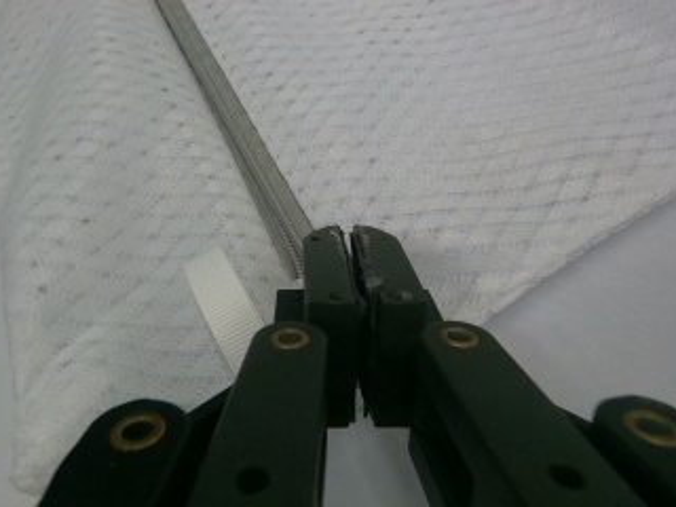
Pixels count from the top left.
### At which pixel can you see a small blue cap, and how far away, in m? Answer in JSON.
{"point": null, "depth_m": null}

